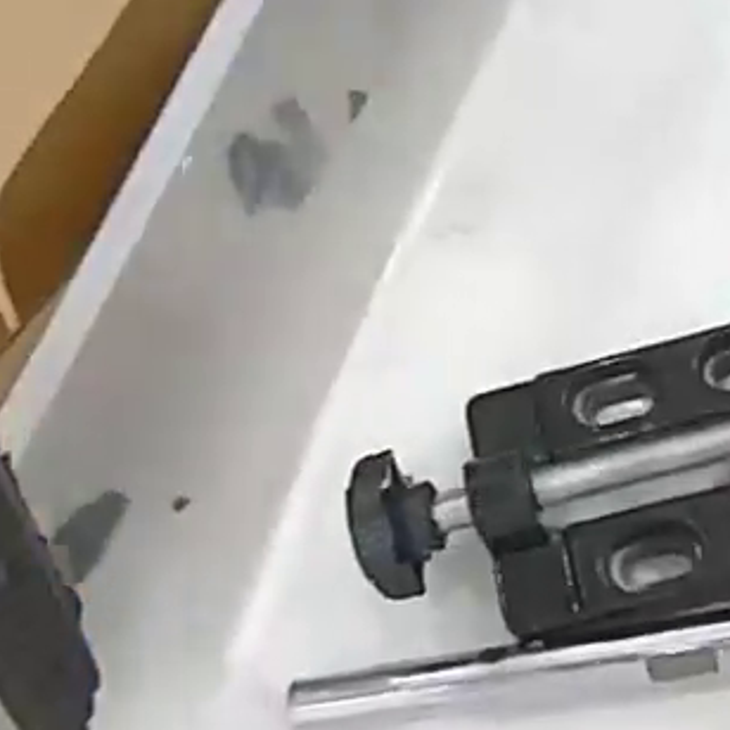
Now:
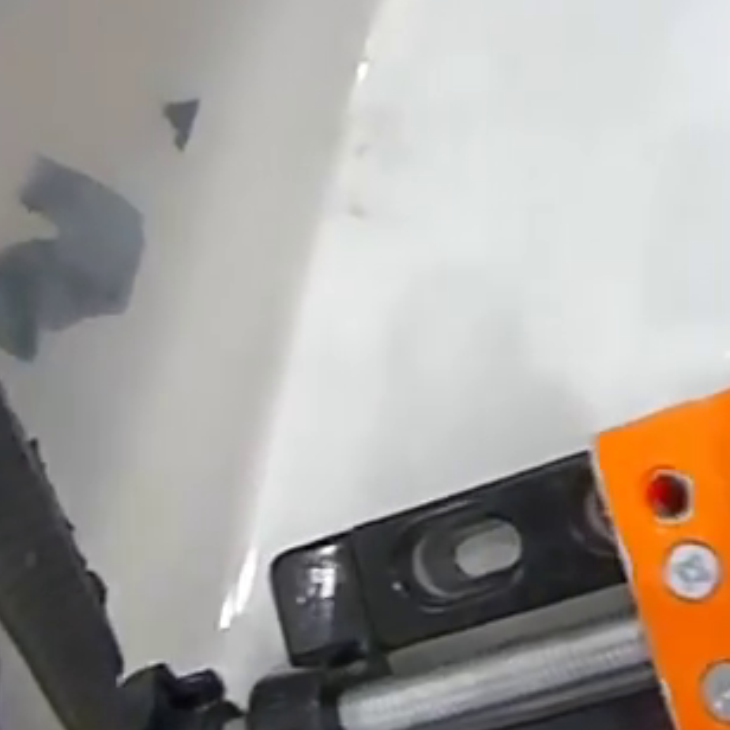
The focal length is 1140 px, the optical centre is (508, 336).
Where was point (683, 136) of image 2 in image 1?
[688, 180]
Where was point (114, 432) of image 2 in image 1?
[279, 328]
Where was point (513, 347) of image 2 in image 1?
[563, 306]
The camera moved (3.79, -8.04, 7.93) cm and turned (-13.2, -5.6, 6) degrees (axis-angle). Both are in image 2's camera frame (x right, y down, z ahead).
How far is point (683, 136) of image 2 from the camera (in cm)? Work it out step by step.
Same point in image 1: (688, 180)
Lens distortion: small
Without the rotation = (688, 180) rotated by (13.2, 5.6, -6) degrees = (787, -134)
Disparity in y = -134 − 136 = -270 px
Pixels from centre = -134 − 336 = -470 px
Depth = (focal length × move down − pixels from centre × move ahead) / disparity = (1140 × (-8.04) − (-470) × 7.93) / (-270) = (-9165.6 − (-3727.1)) / (-270) = -5438.5 / (-270) = 20.1 cm
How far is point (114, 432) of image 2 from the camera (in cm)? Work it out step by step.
Same point in image 1: (279, 328)
Lens distortion: small
Without the rotation = (279, 328) rotated by (13.2, 5.6, -6) degrees = (375, 81)
Disparity in y = 81 − 432 = -351 px
Pixels from centre = 81 − 336 = -255 px
Depth = (focal length × move down − pixels from centre × move ahead) / disparity = (1140 × (-8.04) − (-255) × 7.93) / (-351) = (-9165.6 − (-2022.15)) / (-351) = -7143.45 / (-351) = 20.4 cm
